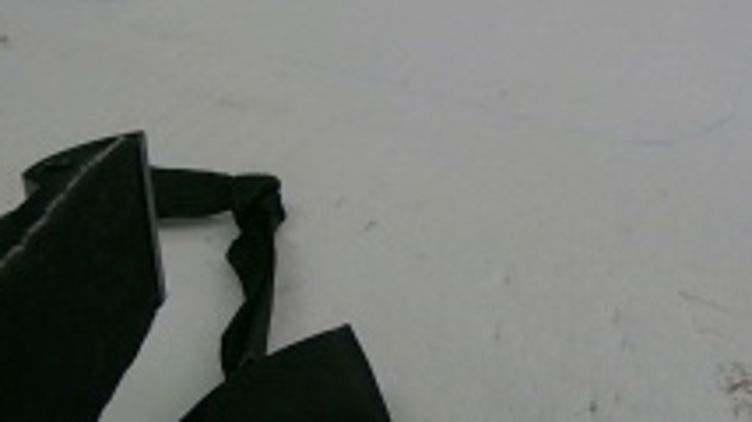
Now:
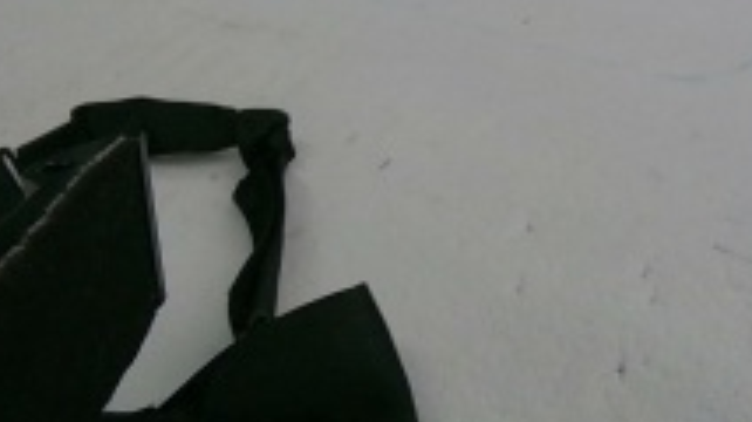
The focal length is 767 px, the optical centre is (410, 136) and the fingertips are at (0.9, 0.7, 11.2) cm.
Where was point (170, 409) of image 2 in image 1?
out of view
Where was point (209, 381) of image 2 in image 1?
[201, 416]
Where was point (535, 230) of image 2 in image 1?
[512, 282]
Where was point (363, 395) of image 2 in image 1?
out of view
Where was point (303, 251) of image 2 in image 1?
[292, 304]
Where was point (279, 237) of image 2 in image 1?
[269, 290]
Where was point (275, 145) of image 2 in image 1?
[267, 207]
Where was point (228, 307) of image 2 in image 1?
[220, 351]
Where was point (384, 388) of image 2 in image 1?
[368, 421]
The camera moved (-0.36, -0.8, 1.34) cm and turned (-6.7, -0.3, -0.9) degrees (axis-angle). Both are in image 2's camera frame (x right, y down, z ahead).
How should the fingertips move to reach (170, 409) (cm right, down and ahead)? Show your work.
In image 1: out of view, so can't triangulate
Depth ≈ 12.8 cm
Right of the camera = (x − centre x) × depth ÷ focal length = (170 − 410) × 12.8 ÷ 767 = -4.0 cm
Down from the camera = (y − centre y) × depth ÷ focal length = (409 − 136) × 12.8 ÷ 767 = 4.6 cm
Offset = (right, down, depth) − fingertips = (-4.0, 4.6, 12.8) − (0.9, 0.7, 11.2) = (-4.9, 3.9, 1.6) cm
Between the fingers? no
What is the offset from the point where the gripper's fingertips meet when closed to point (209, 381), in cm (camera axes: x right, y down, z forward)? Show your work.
In image 1: (201, 416)
Lens distortion: small
With the camera's turn undone = (201, 416) rotated by (6.7, 0.3, 0.9) degrees = (209, 315)
Disparity in y = 315 − 381 = -66 px
Pixels from centre = 315 − 136 = 179 px
Depth = (focal length × move down − pixels from centre × move ahead) ÷ disparity = (767 × (-0.8) − 179 × 1.34) ÷ (-66) = (-613.6 − 239.86) ÷ (-66) = -853.46 ÷ (-66) = 12.9 cm
Right of the camera = (x − centre x) × depth ÷ focal length = (209 − 410) × 12.9 ÷ 767 = -3.4 cm
Down from the camera = (y − centre y) × depth ÷ focal length = (381 − 136) × 12.9 ÷ 767 = 4.1 cm
Offset = (right, down, depth) − fingertips = (-3.4, 4.1, 12.9) − (0.9, 0.7, 11.2) = (-4.3, 3.4, 1.7) cm
Between the fingers? no
